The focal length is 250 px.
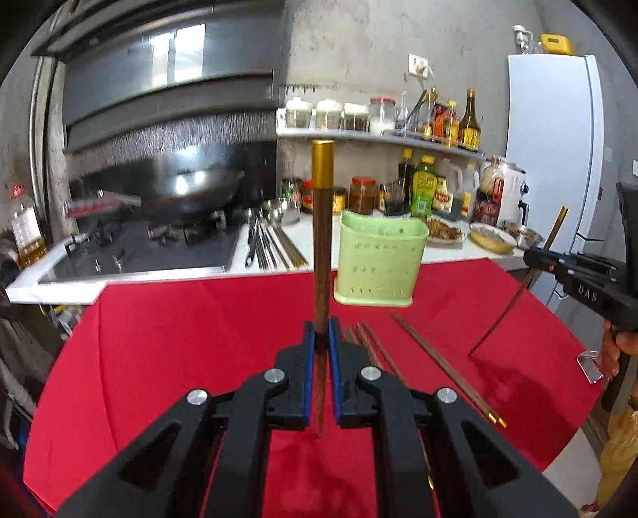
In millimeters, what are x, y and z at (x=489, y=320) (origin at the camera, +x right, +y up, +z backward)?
(316, -96, -368)

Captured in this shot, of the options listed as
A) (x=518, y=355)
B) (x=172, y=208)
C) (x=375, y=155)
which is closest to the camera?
(x=518, y=355)

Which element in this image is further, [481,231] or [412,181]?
[412,181]

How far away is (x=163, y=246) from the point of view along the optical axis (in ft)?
1.869

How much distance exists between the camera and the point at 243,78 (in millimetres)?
581

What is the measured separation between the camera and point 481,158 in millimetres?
748

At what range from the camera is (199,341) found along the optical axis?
318 mm

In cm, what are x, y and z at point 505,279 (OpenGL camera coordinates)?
(47.1, -2.8, -48.8)

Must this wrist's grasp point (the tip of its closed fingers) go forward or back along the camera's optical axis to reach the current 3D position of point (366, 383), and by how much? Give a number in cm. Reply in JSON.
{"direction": "back", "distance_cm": 5.7}

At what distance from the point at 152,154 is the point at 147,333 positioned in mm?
693

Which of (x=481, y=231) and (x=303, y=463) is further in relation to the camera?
(x=481, y=231)

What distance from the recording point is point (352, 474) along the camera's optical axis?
0.572ft

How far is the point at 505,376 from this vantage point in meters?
0.259

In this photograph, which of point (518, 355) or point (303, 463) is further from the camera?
point (518, 355)

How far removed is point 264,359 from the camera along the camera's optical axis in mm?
303

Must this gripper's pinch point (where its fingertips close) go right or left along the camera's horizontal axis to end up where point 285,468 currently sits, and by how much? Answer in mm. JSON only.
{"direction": "left", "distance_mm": 32}

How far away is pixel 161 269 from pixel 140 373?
28.5 centimetres

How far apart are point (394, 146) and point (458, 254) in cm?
47.8

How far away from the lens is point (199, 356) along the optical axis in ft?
0.967

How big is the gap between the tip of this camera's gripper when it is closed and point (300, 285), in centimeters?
32.4

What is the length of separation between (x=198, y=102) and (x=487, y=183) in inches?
41.90

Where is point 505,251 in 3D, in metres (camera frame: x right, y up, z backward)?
(0.599, 0.055, -0.620)

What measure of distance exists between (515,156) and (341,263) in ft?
3.707

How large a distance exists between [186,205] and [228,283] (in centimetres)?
21.5

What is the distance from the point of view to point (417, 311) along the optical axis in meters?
0.396

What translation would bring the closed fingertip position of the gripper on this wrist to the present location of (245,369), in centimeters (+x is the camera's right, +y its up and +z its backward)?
(-9.2, -9.4, -15.5)

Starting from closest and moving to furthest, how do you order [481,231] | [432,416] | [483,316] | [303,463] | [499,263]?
[432,416], [303,463], [483,316], [499,263], [481,231]
